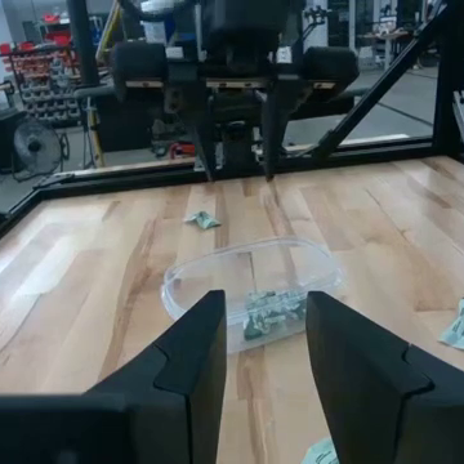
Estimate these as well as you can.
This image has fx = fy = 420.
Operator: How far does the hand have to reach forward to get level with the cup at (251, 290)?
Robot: 0.273 m along the approach axis.
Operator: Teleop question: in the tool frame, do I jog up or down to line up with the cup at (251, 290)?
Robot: It's down in the gripper's frame.
